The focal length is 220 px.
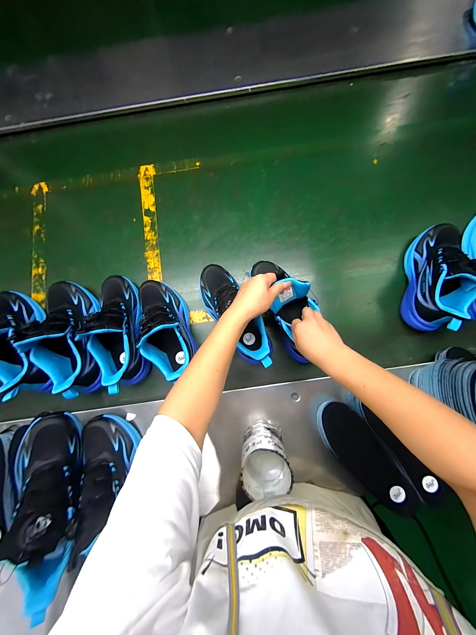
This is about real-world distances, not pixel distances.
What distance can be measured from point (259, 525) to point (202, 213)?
0.599 meters

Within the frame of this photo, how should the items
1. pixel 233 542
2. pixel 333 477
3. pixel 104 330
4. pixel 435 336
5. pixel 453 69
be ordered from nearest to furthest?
pixel 233 542 → pixel 104 330 → pixel 333 477 → pixel 435 336 → pixel 453 69

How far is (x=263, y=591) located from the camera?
166mm

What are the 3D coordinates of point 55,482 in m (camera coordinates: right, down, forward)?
(-0.301, 0.271, 0.357)

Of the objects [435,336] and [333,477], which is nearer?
[333,477]

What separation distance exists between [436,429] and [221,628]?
23.8cm

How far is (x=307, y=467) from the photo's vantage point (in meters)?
0.476

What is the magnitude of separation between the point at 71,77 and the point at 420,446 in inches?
43.55

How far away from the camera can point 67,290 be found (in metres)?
0.483

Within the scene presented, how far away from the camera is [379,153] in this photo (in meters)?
0.563

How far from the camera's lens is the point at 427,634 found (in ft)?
0.454

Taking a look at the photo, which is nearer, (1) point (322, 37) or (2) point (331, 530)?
(2) point (331, 530)

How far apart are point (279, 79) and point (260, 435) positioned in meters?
0.899

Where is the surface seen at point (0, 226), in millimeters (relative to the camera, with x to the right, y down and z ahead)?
(-655, -250, 597)

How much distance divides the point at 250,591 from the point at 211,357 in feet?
0.675

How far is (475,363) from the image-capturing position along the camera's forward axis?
351 millimetres

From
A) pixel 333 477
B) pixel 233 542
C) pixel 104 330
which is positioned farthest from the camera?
pixel 333 477

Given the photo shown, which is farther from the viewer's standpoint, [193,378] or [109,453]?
[109,453]

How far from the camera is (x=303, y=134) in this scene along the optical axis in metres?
0.592

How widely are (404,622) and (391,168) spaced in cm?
78.5

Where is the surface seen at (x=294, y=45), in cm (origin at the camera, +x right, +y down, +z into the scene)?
(15.6, -75.5, 60.2)

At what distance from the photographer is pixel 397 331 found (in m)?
0.498

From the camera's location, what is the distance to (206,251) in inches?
21.57
